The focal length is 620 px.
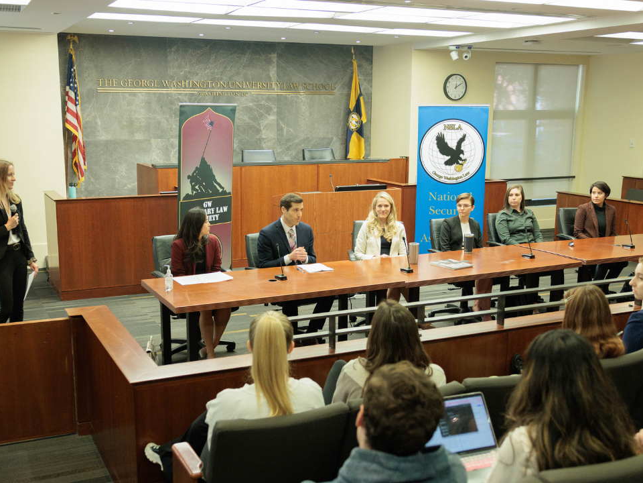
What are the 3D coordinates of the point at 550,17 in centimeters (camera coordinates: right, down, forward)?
(267, -260, 719)

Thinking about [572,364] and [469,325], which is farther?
[469,325]

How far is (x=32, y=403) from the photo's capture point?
3.65 metres

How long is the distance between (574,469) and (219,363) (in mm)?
1848

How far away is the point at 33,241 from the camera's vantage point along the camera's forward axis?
799cm

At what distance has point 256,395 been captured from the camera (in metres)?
2.27

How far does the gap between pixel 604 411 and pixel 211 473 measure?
129cm

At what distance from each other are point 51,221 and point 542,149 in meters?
8.74

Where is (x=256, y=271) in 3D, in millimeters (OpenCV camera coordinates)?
(-508, 232, 4777)

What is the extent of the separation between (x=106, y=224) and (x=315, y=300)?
292 centimetres

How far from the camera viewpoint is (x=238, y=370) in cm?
306

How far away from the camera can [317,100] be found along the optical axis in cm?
1058

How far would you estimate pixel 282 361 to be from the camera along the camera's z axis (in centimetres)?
228

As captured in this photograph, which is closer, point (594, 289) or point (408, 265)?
point (594, 289)

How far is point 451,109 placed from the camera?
24.0 feet

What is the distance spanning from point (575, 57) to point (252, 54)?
5980 mm

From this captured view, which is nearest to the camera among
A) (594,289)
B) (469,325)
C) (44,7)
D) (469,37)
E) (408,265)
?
(594,289)

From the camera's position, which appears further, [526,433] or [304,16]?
[304,16]

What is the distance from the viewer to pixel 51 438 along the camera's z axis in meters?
3.71

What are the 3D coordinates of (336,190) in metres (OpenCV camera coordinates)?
(0.19, -0.64, 7.66)

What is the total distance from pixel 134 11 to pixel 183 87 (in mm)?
2762

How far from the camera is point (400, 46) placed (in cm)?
1018

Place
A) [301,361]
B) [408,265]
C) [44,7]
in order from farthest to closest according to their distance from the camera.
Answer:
[44,7], [408,265], [301,361]
